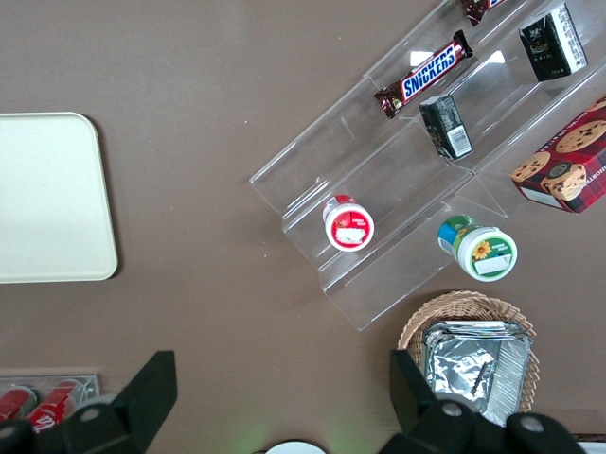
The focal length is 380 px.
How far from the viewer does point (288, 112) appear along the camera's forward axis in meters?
0.550

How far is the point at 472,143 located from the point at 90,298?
653 mm

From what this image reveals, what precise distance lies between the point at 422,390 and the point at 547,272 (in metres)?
0.631

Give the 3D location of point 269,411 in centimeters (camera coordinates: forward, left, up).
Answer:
(68.3, 7.1, -34.1)

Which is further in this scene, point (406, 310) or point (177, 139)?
point (406, 310)

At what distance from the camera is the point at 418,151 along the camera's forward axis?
1.874ft

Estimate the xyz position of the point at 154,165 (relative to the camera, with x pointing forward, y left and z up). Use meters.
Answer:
(0.567, 0.232, 0.088)

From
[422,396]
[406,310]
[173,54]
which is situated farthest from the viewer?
[406,310]

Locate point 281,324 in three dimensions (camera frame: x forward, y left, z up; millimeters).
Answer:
(639, 46, -172)

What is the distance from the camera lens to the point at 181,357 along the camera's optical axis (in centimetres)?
64.5

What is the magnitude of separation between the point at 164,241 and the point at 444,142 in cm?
43.7

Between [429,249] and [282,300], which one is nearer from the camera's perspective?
[429,249]

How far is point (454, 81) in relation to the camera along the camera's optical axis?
1.738 ft

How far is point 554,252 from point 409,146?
0.301 metres

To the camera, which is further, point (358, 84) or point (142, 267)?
point (142, 267)

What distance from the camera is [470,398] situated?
61.9 centimetres

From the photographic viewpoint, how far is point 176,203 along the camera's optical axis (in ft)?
1.911

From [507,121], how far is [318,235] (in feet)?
1.070

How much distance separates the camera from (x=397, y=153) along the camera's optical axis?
1.870 ft

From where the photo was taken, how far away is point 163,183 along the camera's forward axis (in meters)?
0.574

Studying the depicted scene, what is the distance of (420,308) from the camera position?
617mm

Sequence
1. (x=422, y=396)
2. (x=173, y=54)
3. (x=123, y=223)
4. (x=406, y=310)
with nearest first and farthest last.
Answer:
(x=422, y=396)
(x=173, y=54)
(x=123, y=223)
(x=406, y=310)

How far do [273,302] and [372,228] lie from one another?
0.292 m
